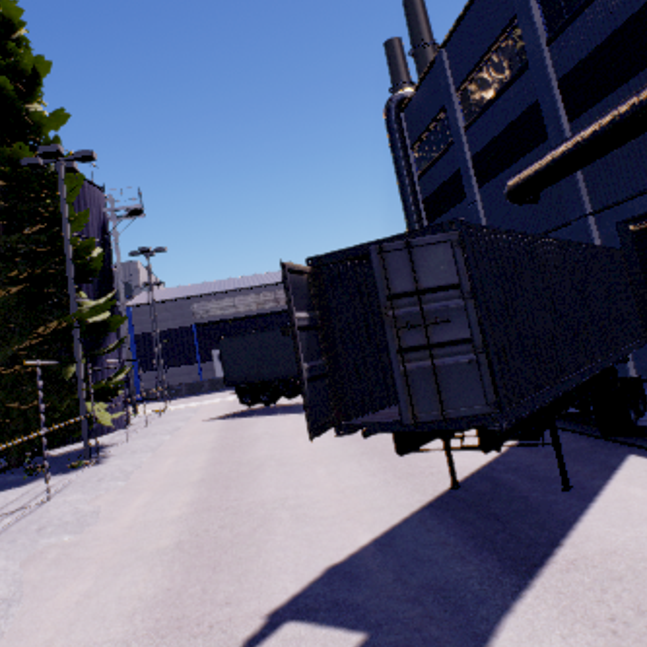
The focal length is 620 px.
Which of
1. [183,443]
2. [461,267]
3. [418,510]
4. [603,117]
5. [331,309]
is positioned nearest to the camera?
[461,267]

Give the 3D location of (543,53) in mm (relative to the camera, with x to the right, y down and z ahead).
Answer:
(7196, -8999, 20311)

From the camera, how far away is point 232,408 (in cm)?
3360

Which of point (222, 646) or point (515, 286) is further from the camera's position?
point (515, 286)

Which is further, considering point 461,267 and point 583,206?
point 583,206

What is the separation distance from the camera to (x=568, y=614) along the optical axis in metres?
6.09

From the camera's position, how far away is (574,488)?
9.96 meters

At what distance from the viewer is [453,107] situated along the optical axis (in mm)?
28309

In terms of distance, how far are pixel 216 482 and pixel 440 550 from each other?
23.5 feet

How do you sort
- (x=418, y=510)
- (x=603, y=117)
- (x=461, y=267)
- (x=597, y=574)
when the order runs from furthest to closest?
(x=603, y=117) > (x=418, y=510) > (x=461, y=267) > (x=597, y=574)

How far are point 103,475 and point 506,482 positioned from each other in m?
10.8

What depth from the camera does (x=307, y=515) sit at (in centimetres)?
1043

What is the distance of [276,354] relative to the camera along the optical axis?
29296 millimetres

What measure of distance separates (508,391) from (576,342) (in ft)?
12.1

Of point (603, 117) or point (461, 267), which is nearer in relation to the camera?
point (461, 267)

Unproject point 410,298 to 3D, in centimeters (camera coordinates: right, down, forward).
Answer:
(100, -35, 760)

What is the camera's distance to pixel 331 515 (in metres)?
10.2

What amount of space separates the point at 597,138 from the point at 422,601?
1393 centimetres

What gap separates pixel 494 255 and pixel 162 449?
51.3 ft

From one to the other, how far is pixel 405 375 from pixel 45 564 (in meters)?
6.36

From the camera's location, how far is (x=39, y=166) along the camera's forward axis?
19671 millimetres

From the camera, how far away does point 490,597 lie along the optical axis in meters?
6.63

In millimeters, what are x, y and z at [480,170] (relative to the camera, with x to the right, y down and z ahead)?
(6794, -6870, 27440)
